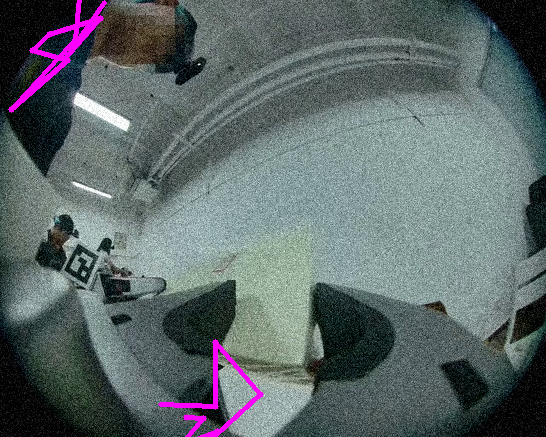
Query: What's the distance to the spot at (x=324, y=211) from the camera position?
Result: 876 mm
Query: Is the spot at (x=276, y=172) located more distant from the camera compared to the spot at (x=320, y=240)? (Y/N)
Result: Y
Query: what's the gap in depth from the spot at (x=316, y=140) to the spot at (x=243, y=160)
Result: 404 mm
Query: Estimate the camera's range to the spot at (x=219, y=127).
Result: 1310 mm
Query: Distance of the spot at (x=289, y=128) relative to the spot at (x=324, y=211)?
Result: 1018 mm
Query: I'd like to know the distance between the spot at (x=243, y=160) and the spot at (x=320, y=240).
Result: 1262 mm
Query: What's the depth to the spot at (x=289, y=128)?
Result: 1239 mm
